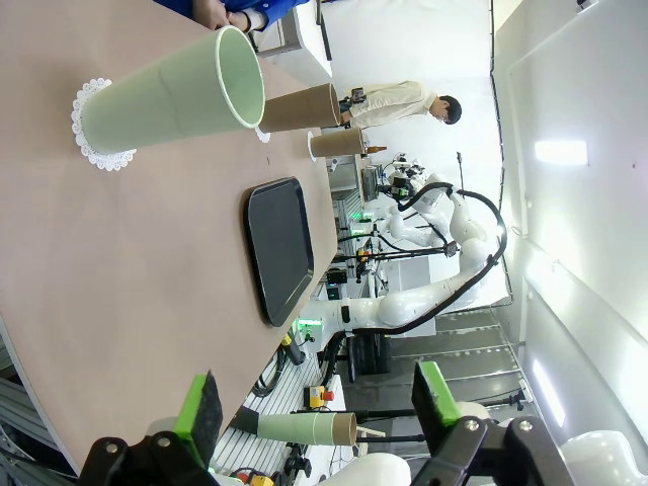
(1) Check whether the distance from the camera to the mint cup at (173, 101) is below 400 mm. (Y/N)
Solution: Y
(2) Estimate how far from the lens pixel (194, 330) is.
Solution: About 442 mm.
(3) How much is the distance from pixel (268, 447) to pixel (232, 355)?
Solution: That's roughly 516 mm.
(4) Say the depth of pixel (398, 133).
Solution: Depth: 3324 mm.
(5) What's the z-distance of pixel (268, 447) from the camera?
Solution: Approximately 880 mm.
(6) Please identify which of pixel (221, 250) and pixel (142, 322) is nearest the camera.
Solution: Pixel (142, 322) is in front.
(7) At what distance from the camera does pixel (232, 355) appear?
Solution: I'd estimate 526 mm.
